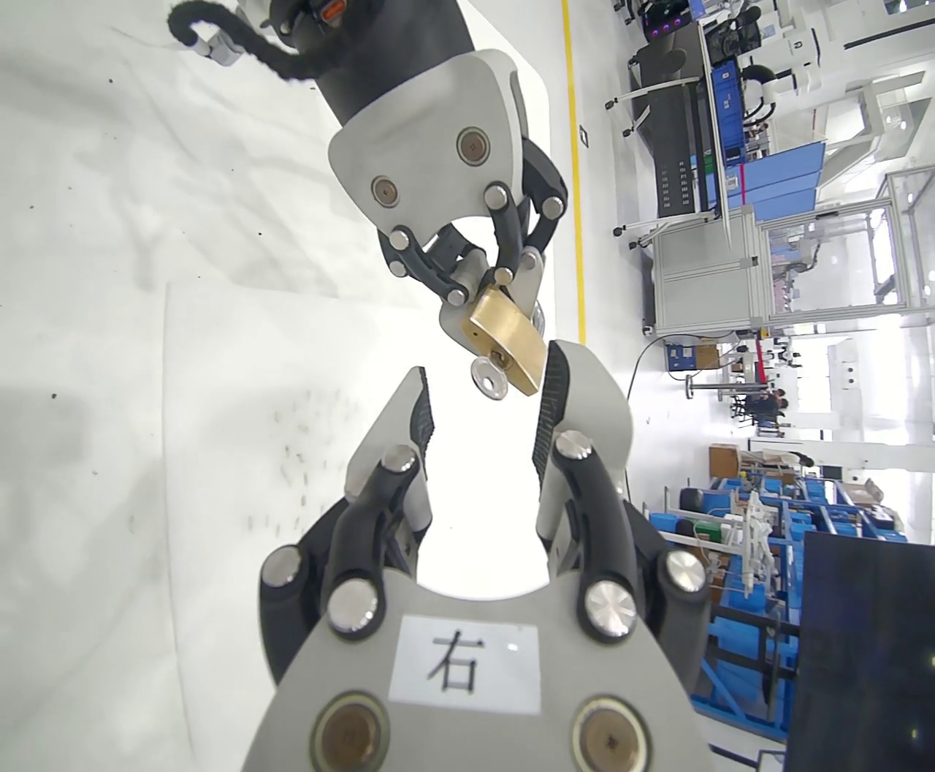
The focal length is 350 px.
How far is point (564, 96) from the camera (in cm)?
228.5
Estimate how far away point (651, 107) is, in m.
2.818
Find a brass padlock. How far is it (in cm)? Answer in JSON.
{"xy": [508, 338], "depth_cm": 14.9}
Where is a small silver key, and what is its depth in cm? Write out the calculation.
Pixel: (489, 381)
Opposite edges: (471, 362), (505, 396)
Apparent size = √((505 - 471)² + (396 - 362)²) = 48 px
True size ≈ 2.0 cm
Distance from the camera = focal length × true size / apparent size = 350 × 2.0 / 48 = 14.6 cm
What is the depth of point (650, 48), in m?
3.317
